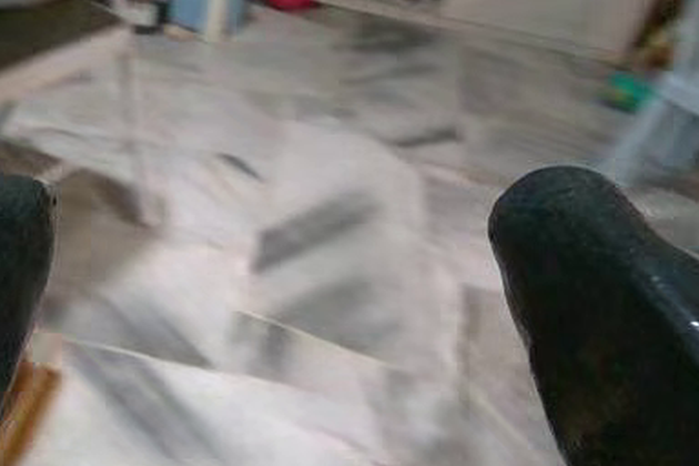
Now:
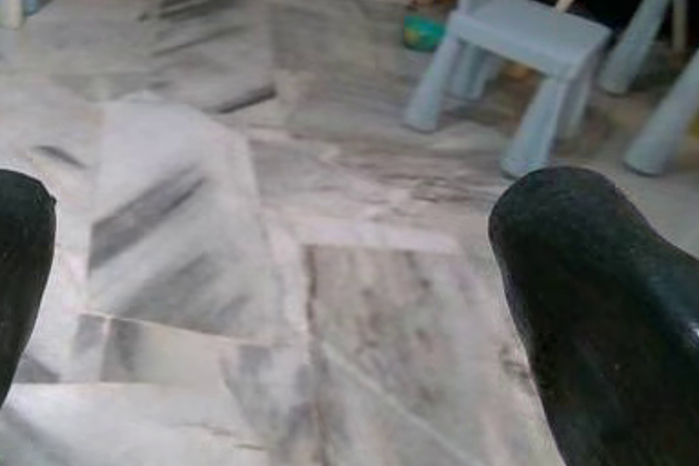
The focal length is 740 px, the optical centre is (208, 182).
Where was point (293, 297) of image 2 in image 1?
[446, 334]
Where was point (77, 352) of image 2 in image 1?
[230, 345]
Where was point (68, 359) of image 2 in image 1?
[221, 350]
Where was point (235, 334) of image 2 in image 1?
[383, 357]
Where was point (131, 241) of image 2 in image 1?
[294, 253]
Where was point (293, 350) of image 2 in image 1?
[440, 384]
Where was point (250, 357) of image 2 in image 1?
[395, 383]
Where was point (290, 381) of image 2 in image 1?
[432, 413]
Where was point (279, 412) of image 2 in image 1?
[416, 440]
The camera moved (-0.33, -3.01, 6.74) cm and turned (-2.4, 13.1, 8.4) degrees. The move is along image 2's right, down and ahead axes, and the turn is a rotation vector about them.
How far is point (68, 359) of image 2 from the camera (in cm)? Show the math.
In image 1: (221, 350)
Lens distortion: small
Corrected for the turn = (221, 350) rotated by (2.4, -13.1, -8.4) degrees = (73, 329)
Parallax in y = 329 - 359 = -30 px
Pixels from centre = 329 - 182 = 147 px
Depth = (focal length * move down - pixels from centre * move ahead) / parallax = (740 * (-3.01) - 147 * 6.74) / (-30) = (-2227.4 - 990.78) / (-30) = -3218.18 / (-30) = 107.3 cm
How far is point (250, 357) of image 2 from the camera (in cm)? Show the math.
In image 1: (395, 383)
Lens distortion: small
Corrected for the turn = (395, 383) rotated by (2.4, -13.1, -8.4) degrees = (245, 328)
Parallax in y = 328 - 357 = -29 px
Pixels from centre = 328 - 182 = 146 px
Depth = (focal length * move down - pixels from centre * move ahead) / parallax = (740 * (-3.01) - 146 * 6.74) / (-29) = (-2227.4 - 984.04) / (-29) = -3211.44 / (-29) = 110.7 cm
